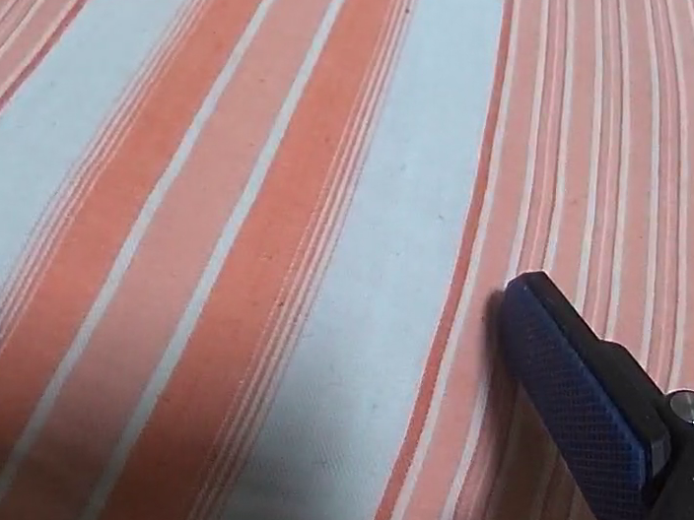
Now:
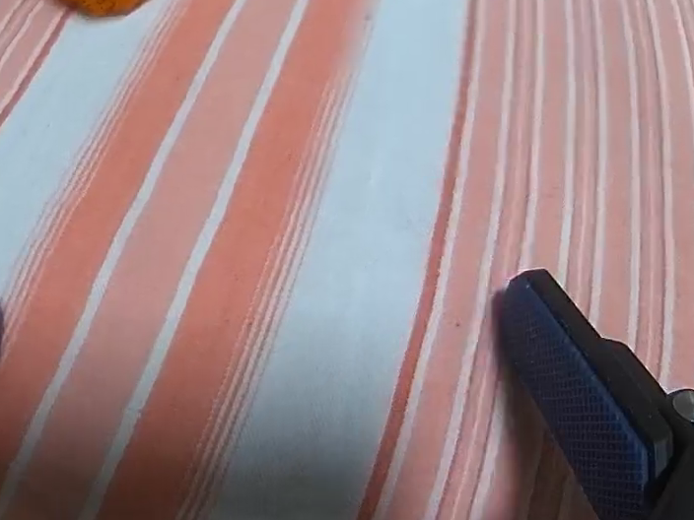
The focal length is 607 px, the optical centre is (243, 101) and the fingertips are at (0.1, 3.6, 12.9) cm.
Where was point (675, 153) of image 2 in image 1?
[691, 175]
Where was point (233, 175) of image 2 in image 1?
[269, 152]
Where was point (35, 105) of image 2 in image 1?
[65, 61]
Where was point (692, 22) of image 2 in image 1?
out of view
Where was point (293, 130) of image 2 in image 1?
[331, 113]
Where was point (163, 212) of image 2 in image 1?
[195, 183]
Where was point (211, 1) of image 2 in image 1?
out of view
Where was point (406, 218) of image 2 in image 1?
[438, 210]
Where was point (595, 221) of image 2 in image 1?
[615, 231]
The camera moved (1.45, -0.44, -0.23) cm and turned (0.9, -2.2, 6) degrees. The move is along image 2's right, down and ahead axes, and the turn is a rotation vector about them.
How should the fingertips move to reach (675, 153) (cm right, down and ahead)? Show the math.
Match in image 1: (691, 175)
Lens distortion: too large to triangulate
Estimated depth ≈ 12.6 cm
Right of the camera ≈ 11.0 cm
Down from the camera ≈ 1.3 cm
From the fingertips = (right, down, depth) - fingertips = (11.0, 1.3, 12.6) - (0.1, 3.6, 12.9) = (10.9, -2.3, -0.3) cm
Would the fingertips close on that exact spot? no
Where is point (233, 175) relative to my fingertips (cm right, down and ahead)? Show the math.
Match in image 1: (269, 152)
Lens distortion: small
With the camera's turn undone = (269, 152) rotated by (-0.9, 2.2, -6) degrees = (298, 158)
Parallax in x = 298 - 233 = 65 px
Pixels from centre = 298 - 243 = 55 px
Depth = (focal length · move right - pixels from centre · move ahead) / parallax = (607 · 1.45 - 55 · (-0.23)) / 65 = (880.15 - (-12.65)) / 65 = 892.8 / 65 = 13.7 cm
Right of the camera = (x - centre x) · depth / focal length = (233 - 243) · 13.7 / 607 = -0.2 cm
Down from the camera = (y - centre y) · depth / focal length = (175 - 101) · 13.7 / 607 = 1.7 cm
From the fingertips = (right, down, depth) - fingertips = (-0.2, 1.7, 13.7) - (0.1, 3.6, 12.9) = (-0.3, -1.9, 0.8) cm
Would the fingertips close on that exact spot? maybe
